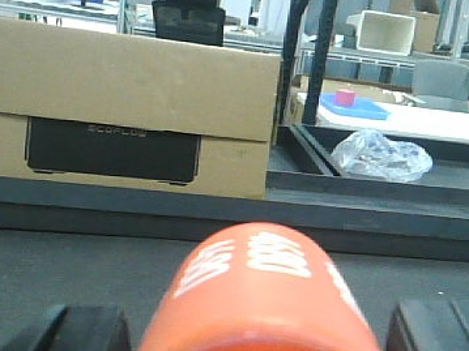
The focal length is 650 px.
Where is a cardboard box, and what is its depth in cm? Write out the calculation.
Location: (55, 103)
Edges: (95, 183), (113, 34)
Size in the image = √((113 - 95)² + (183 - 34)²) = 150 px
Real size ≈ 21.1 cm
Depth = focal length × real size / size in the image = 650 × 21.1 / 150 = 91.4 cm
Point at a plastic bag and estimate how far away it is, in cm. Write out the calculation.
Location: (371, 155)
Edges: (334, 148), (431, 162)
Size in the image = √((431 - 334)² + (162 - 148)²) = 98 px
Real size ≈ 25.6 cm
Depth = focal length × real size / size in the image = 650 × 25.6 / 98 = 169.8 cm
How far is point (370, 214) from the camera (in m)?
0.986
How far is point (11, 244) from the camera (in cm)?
87.3
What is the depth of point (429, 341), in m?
0.095
